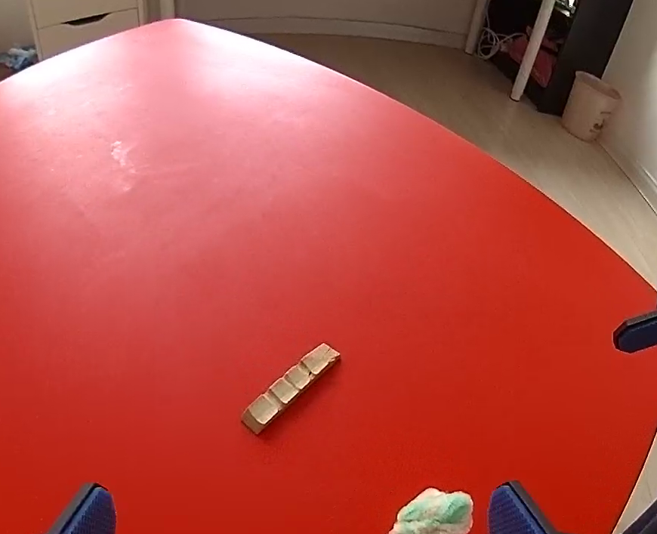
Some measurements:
Prompt: Determine whether the point at (547,529) is positioned farther from the camera than the point at (502,35). Yes or no?
Response: No

Prompt: I'd like to know the distance between the point at (613,275) and the point at (265,396).
Response: Estimated: 27.9 centimeters.

Prompt: Of the point at (164,519) and the point at (265,396), which has the smaller depth?
Response: The closer one is the point at (164,519).

